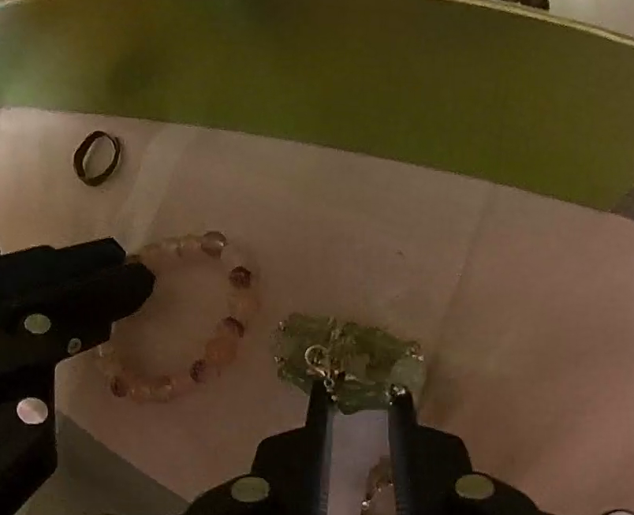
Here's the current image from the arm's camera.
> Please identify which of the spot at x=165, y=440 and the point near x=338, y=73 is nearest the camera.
point near x=338, y=73
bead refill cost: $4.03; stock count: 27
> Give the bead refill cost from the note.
The bead refill cost is $4.03.
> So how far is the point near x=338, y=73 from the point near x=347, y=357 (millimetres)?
69
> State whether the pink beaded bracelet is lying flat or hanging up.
Lying flat
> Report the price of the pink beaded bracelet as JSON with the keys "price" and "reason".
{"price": null, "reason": "The photo can't show what the bracelet costs."}
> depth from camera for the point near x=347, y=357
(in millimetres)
118
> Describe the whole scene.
Several pieces of jewellery lie on a pale, pinkish surface, including a ring, a pink beaded bracelet and a bunched green beaded piece. Black gripper parts reach in from the left and the bottom, and a broad green band runs across the top. The lighting is dim.
